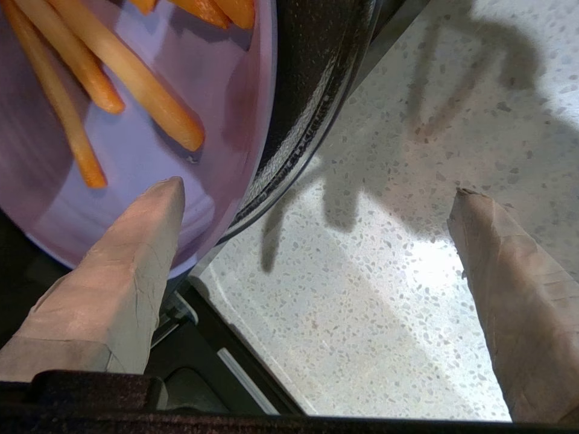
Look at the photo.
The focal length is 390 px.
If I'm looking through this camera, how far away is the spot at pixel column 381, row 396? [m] about 0.245 m
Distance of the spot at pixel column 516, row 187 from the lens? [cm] about 16.9 cm
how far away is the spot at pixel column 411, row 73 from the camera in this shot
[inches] about 6.8 in
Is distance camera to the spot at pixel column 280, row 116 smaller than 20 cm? yes
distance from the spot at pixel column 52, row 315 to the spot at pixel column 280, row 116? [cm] about 9.3 cm
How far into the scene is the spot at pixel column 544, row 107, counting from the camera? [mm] about 155 mm
